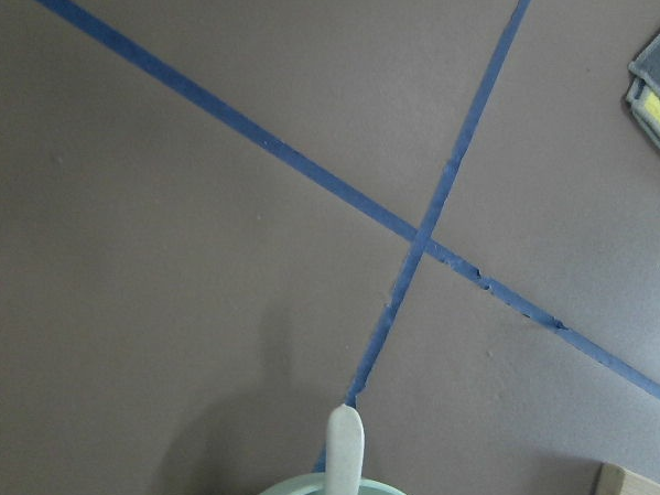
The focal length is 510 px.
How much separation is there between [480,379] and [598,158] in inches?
7.61

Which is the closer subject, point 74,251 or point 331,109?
point 74,251

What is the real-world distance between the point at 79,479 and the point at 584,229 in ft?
1.185

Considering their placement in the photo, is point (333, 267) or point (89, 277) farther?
point (333, 267)

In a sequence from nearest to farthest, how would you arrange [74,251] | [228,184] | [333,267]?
[74,251] → [228,184] → [333,267]

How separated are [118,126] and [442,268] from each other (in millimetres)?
209

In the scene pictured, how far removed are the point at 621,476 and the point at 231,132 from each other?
1.171 feet

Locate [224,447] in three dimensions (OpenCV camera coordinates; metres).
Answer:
(-0.057, 0.108, 0.276)

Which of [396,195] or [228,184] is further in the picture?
[396,195]

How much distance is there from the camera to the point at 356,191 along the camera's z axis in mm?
312

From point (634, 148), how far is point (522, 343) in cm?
18.6

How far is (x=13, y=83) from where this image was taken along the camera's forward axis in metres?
0.246

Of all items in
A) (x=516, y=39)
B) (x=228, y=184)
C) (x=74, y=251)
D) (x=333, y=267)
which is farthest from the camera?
(x=516, y=39)

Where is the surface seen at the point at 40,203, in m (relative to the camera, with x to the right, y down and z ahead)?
(-0.141, -0.021, 0.249)

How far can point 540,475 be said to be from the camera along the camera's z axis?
356 millimetres

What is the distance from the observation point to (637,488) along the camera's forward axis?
36.8 centimetres

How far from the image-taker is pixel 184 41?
277 mm

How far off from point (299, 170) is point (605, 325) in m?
0.262

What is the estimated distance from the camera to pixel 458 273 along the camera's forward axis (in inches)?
13.28

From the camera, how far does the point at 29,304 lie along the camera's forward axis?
245mm

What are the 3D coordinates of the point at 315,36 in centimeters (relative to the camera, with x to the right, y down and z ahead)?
(-0.9, -12.6, 30.6)

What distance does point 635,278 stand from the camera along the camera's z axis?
39.9 cm

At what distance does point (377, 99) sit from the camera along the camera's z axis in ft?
1.050
